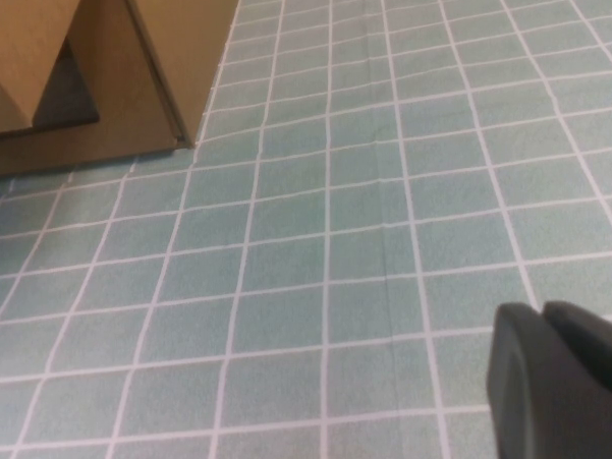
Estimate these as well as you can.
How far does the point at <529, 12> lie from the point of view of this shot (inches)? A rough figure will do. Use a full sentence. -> The range from the camera to the point at <529, 12> is 18 inches.
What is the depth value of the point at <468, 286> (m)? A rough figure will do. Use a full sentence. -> The z-distance from the camera to the point at <468, 286> is 0.27 meters.
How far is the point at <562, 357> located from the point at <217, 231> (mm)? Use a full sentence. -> The vector from the point at <562, 357> to the point at <217, 231> has a length of 260 millimeters.
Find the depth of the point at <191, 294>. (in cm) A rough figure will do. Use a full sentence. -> Along the camera's viewing axis, the point at <191, 294> is 30 centimeters out.
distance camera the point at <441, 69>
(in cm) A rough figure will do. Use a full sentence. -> From the viewpoint of this photo, the point at <441, 69> is 42 centimeters away.
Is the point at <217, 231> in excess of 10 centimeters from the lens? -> Yes
